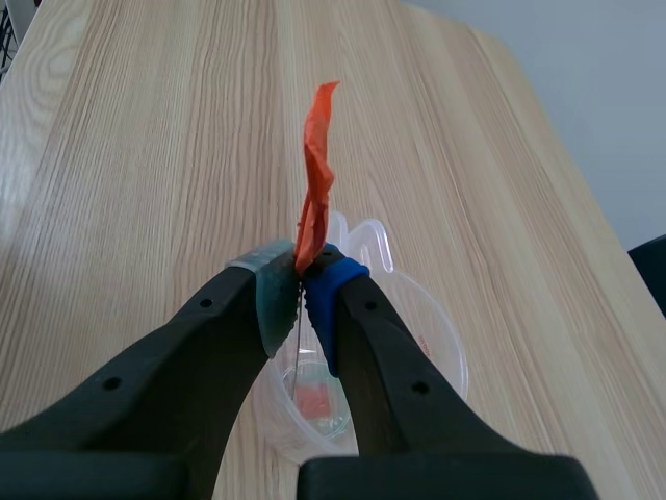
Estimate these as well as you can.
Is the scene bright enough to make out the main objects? Yes, the scene is evenly lit and the main objects are easy to make out.
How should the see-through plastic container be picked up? Gently by the rim, without squeezing hard.
In terms of distance to the camera, which is greater: the surface at (520, 91) or the spot at (305, 338)? The surface at (520, 91).
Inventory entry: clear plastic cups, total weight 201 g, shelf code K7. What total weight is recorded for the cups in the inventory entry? The recorded total weight is 201 g.
How far off is the orange tag at (317, 177) from whoever took this picture? 9.6 centimeters.
What's the straight distance from the orange tag at (317, 177) over to the surface at (361, 373)? 4.5 centimeters.
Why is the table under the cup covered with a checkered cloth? There is no checkered cloth; the table shows a bare, light wood-grain surface.
